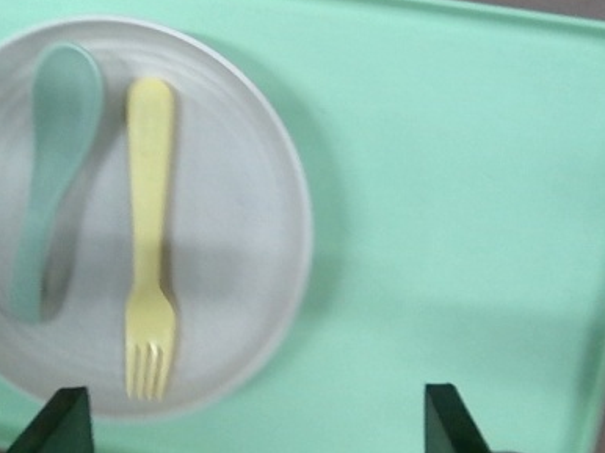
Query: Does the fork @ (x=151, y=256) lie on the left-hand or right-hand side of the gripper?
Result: That's left.
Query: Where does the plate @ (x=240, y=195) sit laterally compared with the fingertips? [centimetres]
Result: Best guess: 1.7 cm left.
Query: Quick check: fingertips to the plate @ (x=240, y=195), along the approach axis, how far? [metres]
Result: About 0.143 m.
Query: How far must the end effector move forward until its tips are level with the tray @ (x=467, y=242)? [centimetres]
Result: Close to 13.4 cm.
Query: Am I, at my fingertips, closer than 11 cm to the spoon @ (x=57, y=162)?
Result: No
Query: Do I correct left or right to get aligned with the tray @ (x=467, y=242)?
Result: Should be right.
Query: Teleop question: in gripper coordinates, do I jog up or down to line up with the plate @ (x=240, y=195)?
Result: For pointing at the plate @ (x=240, y=195), the required vertical shift in gripper coordinates is up.
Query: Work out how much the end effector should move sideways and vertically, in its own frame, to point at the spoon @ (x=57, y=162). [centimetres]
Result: Move the gripper 10.6 cm left and 5.2 cm up.
